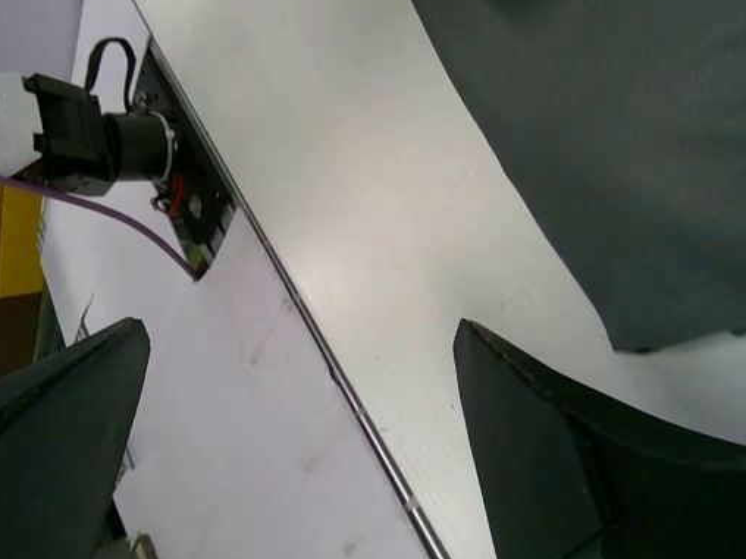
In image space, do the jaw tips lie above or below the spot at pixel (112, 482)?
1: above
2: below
1: above
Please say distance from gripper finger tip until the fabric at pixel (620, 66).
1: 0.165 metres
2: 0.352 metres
1: 0.165 metres
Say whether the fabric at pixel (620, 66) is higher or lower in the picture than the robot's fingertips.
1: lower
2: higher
2: higher
